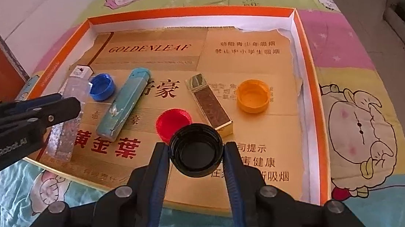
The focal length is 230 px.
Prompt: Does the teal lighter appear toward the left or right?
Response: left

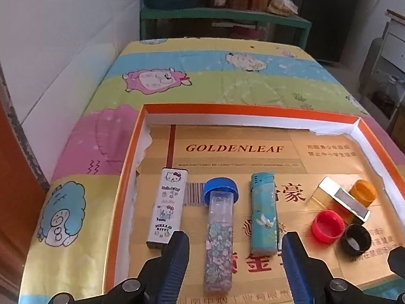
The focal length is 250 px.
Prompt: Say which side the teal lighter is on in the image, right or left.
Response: right

